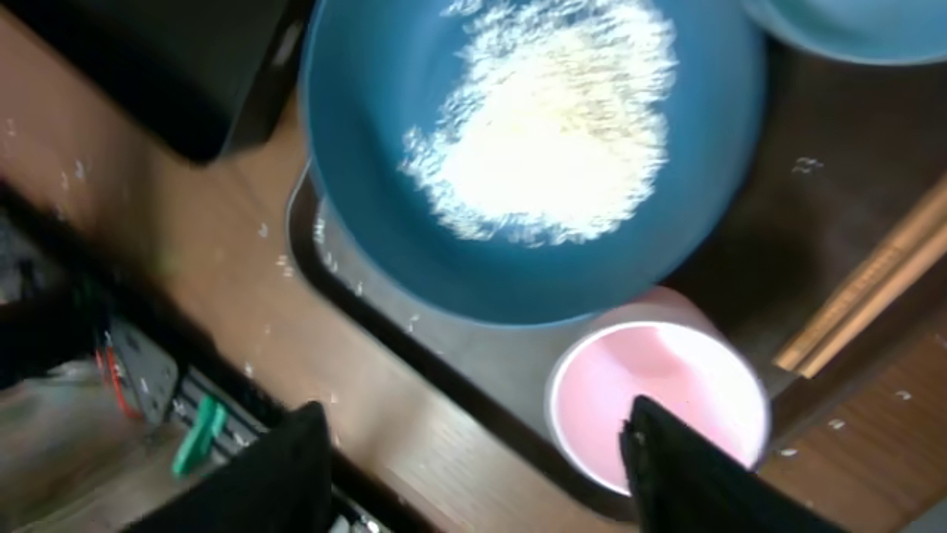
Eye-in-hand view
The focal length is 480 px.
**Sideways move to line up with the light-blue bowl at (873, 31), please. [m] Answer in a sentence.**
The sideways correction needed to align the end effector with the light-blue bowl at (873, 31) is 0.167 metres right.

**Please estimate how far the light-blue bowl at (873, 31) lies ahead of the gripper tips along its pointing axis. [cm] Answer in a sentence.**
Counting only the direction the gripper points, the light-blue bowl at (873, 31) is ahead of the jaw tips by 15.0 centimetres.

